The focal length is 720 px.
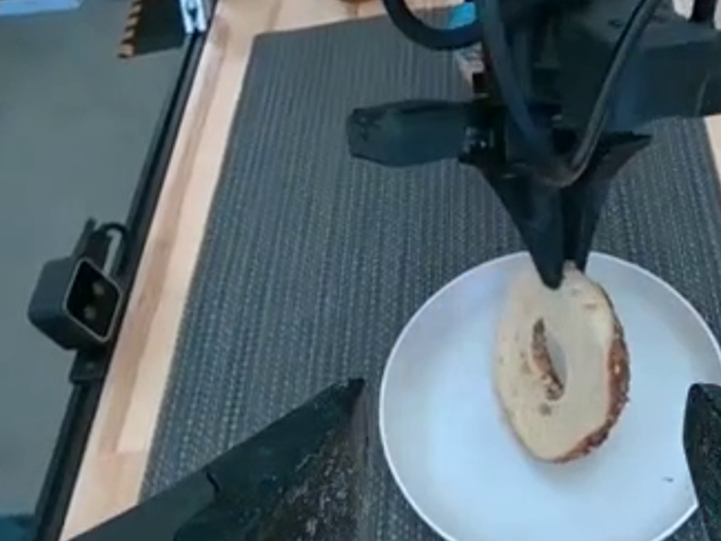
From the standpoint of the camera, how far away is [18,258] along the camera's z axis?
1.918 meters

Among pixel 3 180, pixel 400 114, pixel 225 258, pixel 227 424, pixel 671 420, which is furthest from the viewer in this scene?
pixel 3 180

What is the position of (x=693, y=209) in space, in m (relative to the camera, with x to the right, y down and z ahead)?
(0.218, -0.040, 0.446)

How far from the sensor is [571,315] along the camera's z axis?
34.7cm

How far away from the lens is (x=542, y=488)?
0.367 meters

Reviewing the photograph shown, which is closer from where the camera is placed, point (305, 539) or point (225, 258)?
point (305, 539)

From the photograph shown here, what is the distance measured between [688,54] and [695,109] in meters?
0.023

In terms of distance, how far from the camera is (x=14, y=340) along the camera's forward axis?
1748mm

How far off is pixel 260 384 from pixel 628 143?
26.8 centimetres

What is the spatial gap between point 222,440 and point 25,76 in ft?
7.610

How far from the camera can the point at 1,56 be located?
100.42 inches

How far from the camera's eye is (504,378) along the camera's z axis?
0.396 metres

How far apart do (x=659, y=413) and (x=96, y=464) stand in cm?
33.8

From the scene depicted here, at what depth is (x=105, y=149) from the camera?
208.8cm

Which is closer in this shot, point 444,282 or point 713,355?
point 713,355

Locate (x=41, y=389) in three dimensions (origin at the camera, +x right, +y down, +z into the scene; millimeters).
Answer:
(-676, 257, 1637)

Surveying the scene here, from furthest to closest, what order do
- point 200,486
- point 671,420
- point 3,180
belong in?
point 3,180 → point 671,420 → point 200,486

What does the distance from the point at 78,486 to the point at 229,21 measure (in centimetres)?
46.1

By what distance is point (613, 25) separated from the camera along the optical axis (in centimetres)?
27.0

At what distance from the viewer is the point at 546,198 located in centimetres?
32.4

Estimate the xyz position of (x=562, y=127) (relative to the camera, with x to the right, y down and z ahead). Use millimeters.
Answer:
(86, -60, 296)

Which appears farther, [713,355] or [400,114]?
[713,355]

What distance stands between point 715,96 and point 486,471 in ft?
0.733
